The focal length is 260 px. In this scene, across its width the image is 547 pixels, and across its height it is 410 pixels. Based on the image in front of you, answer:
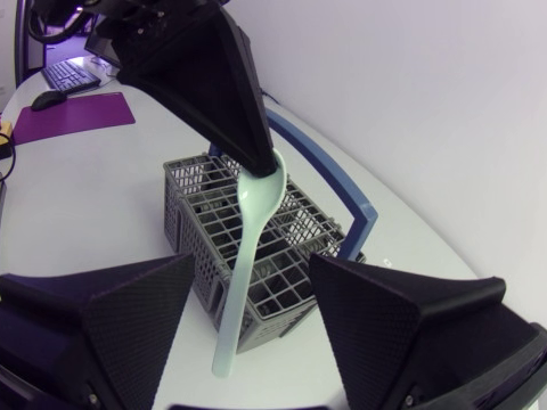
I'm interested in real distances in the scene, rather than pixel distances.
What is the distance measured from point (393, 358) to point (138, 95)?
877 mm

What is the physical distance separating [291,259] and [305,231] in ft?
0.159

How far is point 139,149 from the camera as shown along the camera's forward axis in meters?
0.485

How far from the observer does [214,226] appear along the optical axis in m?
0.246

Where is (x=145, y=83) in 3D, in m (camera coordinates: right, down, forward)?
(-0.053, -0.051, 0.090)

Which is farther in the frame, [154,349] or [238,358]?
[238,358]

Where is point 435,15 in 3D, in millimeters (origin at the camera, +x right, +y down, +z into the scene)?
(430, -471, 428)

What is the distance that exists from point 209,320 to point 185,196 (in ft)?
0.501

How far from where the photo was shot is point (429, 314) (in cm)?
4.5

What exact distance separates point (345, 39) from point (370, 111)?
0.243m

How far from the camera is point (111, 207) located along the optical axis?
13.91 inches

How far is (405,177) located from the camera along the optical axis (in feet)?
2.160

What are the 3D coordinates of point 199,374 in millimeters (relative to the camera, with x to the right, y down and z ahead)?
(-76, 186, 231)

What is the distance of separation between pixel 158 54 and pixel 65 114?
68.5 centimetres

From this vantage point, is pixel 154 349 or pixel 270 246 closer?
pixel 154 349

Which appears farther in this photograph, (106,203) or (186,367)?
(106,203)

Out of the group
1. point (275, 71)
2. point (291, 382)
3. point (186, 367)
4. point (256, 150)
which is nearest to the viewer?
point (256, 150)

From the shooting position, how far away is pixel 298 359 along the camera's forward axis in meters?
0.278

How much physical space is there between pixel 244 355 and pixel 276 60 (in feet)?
3.198

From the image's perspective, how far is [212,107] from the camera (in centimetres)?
11.1

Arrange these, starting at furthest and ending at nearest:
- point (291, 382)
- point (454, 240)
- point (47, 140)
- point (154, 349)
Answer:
point (454, 240), point (47, 140), point (291, 382), point (154, 349)

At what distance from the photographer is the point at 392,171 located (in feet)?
2.248

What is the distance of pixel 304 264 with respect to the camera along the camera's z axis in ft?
0.772
